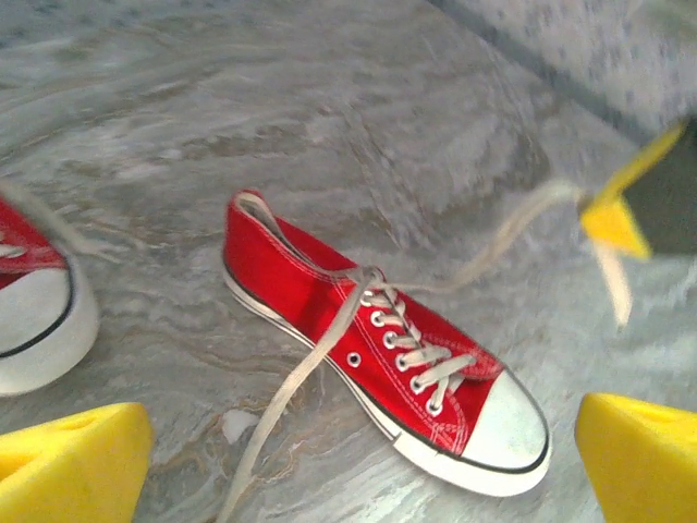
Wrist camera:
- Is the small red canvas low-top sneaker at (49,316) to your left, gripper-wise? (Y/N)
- Y
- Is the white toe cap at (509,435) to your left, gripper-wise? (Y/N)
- N
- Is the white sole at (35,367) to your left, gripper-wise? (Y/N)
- Y
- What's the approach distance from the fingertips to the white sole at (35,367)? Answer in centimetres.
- 10 centimetres
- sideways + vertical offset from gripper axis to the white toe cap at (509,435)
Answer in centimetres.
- right 9 centimetres; down 12 centimetres
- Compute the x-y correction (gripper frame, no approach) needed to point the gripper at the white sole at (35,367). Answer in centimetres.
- left 16 centimetres; down 7 centimetres
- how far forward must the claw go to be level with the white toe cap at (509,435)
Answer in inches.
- 4 inches
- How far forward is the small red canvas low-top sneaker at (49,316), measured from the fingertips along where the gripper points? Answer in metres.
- 0.12 metres
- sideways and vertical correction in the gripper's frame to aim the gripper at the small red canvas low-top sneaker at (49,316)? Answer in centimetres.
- left 16 centimetres; down 5 centimetres
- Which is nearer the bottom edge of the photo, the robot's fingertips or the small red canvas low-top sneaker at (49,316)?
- the robot's fingertips
